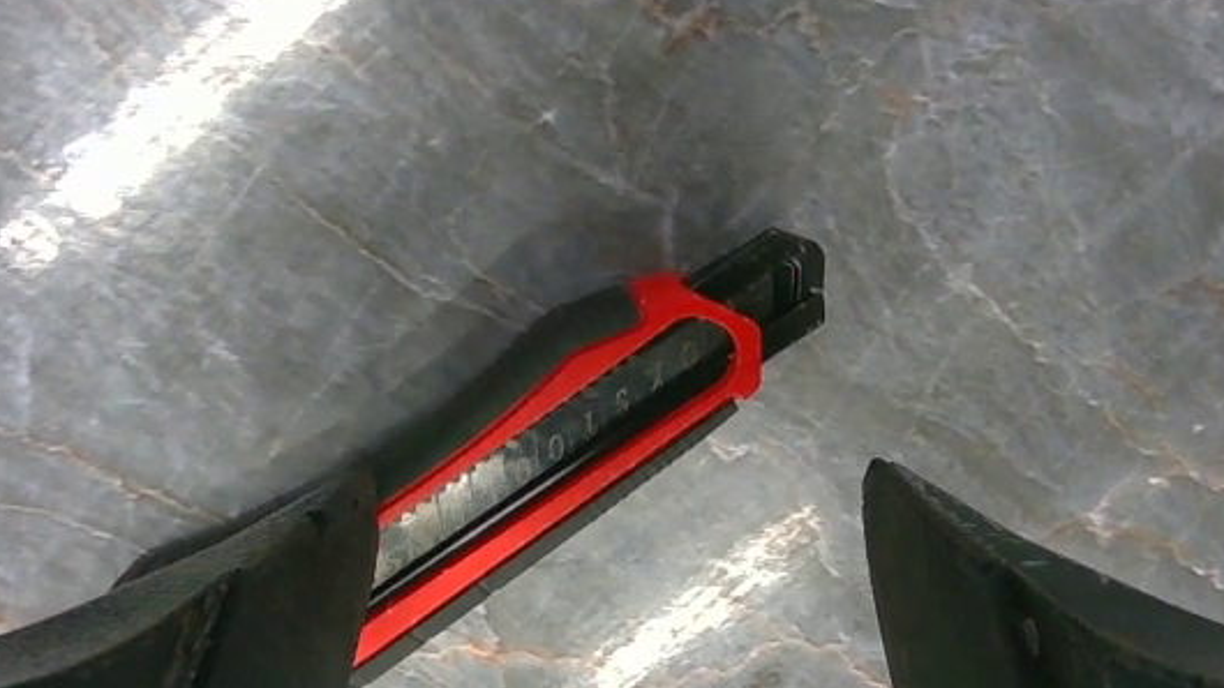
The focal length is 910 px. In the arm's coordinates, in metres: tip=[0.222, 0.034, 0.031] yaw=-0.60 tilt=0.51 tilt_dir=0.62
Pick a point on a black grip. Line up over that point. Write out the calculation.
Black grip: pixel (603, 315)
Where the gripper would land: (612, 479)
Offset right in the image ≈ 0.001 m
Offset up in the image ≈ 0.026 m
Image right, in the arm's axes = (cos(yaw), sin(yaw)) = (cos(-0.60), sin(-0.60)) = (0.825, -0.565)
Image up, in the arm's axes = (-sin(yaw), cos(yaw)) = (0.565, 0.825)
Move = offset right × image right + offset up × image up = 0.001 × (0.825, -0.565) + 0.026 × (0.565, 0.825) = (0.016, 0.021) m
Goal = tip + move = (0.222, 0.034) + (0.016, 0.021) = (0.238, 0.055) m
Length of the move = √(0.016² + 0.021²) = 0.026 m
Lined up already (within 0.02 m)? 0.026 ≥ 0.02, so no
